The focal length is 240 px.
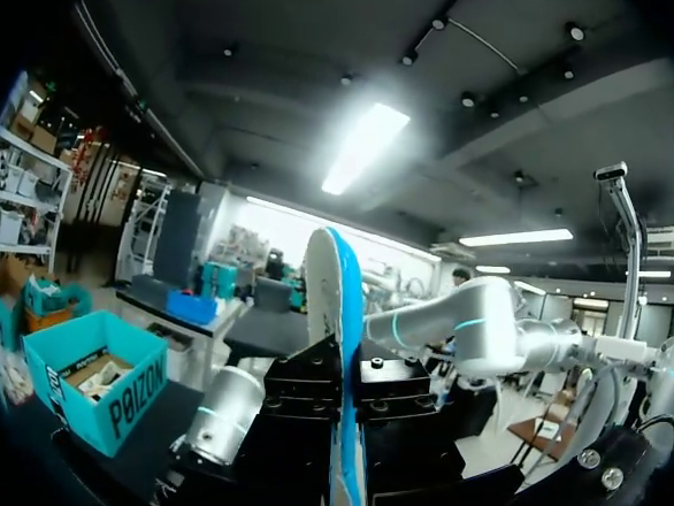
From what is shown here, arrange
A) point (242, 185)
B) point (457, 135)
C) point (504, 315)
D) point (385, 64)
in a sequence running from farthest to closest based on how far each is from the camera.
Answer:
point (242, 185), point (457, 135), point (385, 64), point (504, 315)

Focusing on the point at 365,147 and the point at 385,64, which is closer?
the point at 385,64

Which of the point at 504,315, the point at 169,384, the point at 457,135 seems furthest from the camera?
the point at 457,135

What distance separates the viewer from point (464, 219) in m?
4.235

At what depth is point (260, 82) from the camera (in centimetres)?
232.2

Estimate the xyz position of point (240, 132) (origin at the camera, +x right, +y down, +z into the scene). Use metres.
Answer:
(-1.670, -2.055, 3.592)

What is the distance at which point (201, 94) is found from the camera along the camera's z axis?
2650 millimetres

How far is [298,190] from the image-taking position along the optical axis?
496.5 cm

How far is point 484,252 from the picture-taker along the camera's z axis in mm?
4752

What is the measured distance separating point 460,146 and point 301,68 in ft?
6.259

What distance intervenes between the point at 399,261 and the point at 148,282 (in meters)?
4.631

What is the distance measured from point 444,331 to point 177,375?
1.750 metres

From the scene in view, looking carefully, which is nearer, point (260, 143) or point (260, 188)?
point (260, 143)

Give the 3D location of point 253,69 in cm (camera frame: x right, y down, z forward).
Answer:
(-99.8, -212.8, 211.7)

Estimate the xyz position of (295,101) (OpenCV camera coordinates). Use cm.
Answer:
(-53.7, -187.1, 257.1)

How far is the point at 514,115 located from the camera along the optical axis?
4.562 ft

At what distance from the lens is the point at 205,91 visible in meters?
2.484

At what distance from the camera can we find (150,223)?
3.512 metres

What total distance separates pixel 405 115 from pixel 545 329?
6.183ft

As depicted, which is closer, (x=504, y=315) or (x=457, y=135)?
(x=504, y=315)

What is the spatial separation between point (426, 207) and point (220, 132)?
4.141 metres

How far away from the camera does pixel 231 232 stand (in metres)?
4.865

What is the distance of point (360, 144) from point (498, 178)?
2.236 metres
